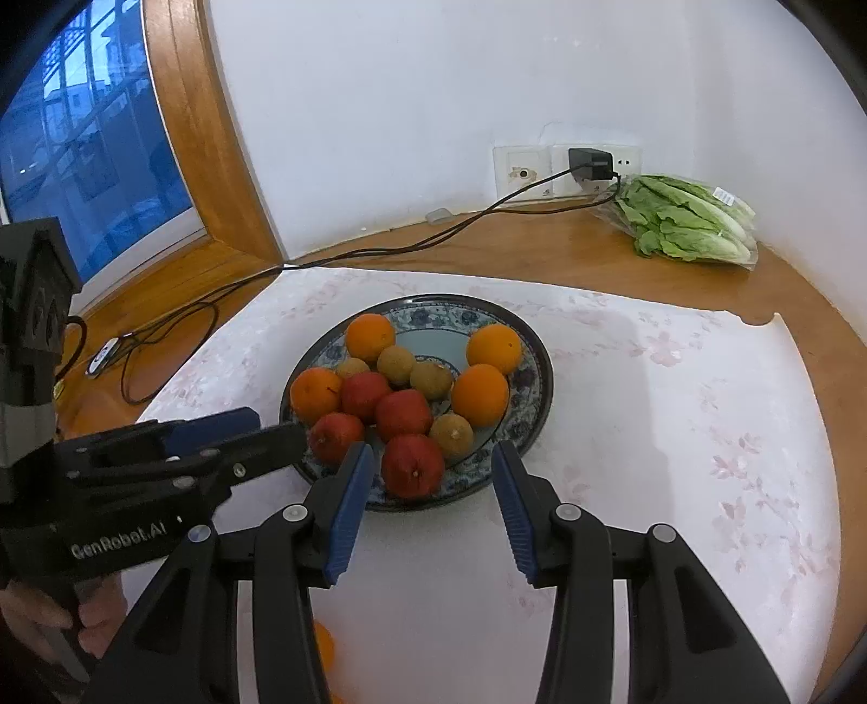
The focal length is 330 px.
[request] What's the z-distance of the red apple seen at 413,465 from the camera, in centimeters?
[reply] Around 14.4 centimeters.
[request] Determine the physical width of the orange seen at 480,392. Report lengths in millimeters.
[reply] Around 31 millimeters.
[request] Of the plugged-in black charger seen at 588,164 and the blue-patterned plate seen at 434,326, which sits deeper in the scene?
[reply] The plugged-in black charger.
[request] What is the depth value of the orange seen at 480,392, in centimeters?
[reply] Around 17.5 centimeters.
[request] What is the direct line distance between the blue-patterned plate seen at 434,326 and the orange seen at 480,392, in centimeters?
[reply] Around 9.8 centimeters.
